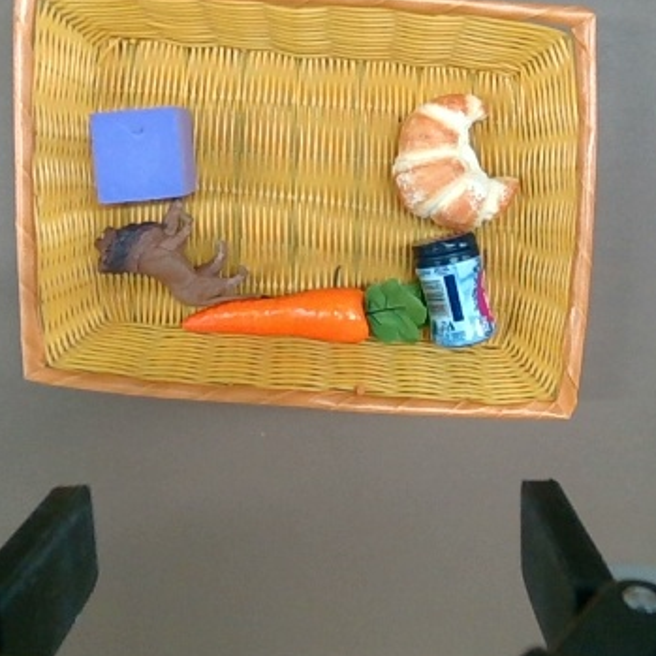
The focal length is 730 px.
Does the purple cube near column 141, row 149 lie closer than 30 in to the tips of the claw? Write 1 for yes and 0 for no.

1

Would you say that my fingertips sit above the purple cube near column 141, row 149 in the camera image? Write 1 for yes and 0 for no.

0

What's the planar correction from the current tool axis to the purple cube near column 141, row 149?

left 5.2 in, then up 2.9 in

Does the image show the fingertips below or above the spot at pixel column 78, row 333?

below

